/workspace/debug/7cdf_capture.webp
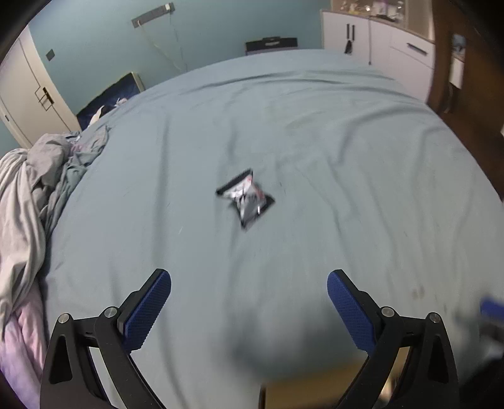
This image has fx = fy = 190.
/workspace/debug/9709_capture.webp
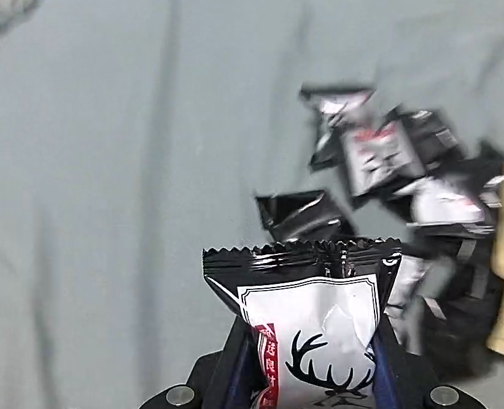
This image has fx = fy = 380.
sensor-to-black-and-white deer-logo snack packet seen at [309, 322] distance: 10.6 cm
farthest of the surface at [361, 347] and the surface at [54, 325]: the surface at [54, 325]
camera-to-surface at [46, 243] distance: 25.3 cm
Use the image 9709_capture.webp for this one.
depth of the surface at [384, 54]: 33.5 cm
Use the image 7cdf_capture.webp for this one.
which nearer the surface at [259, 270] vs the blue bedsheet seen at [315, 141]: the surface at [259, 270]
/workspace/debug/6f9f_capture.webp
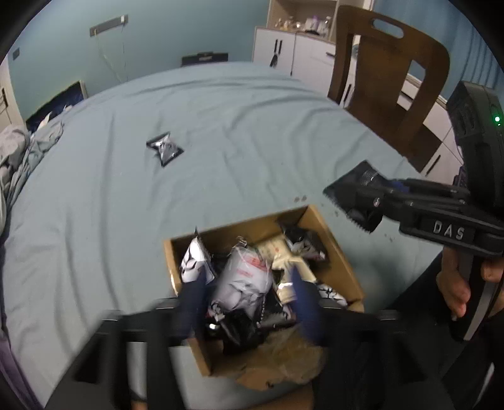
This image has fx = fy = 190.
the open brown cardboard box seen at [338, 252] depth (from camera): 19.9 cm
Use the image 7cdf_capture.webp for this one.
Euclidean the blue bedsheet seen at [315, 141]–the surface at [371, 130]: 13.2 cm
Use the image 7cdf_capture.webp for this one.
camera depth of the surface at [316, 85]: 40.6 cm
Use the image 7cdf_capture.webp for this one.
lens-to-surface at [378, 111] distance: 32.6 cm
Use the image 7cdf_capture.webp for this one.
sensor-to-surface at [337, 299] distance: 9.3 cm
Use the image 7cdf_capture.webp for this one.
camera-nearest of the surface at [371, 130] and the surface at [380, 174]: the surface at [380, 174]
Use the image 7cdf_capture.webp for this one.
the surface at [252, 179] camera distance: 24.1 cm
